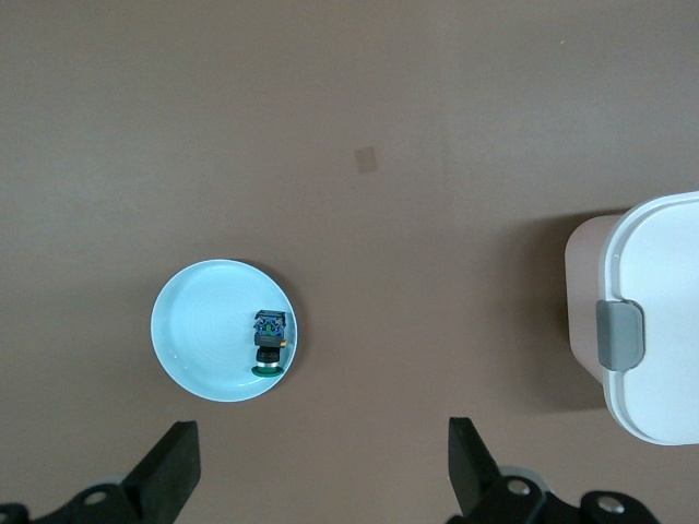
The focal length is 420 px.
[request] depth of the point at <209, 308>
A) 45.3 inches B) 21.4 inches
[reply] B
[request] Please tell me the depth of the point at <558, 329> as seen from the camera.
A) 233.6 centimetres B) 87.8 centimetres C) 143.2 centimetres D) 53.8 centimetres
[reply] D
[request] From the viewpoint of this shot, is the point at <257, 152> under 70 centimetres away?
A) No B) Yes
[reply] B
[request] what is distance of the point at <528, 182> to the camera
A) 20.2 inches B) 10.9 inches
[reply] A
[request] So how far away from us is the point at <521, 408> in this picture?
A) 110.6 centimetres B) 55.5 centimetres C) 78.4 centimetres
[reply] B
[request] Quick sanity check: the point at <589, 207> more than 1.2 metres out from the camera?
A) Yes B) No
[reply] B
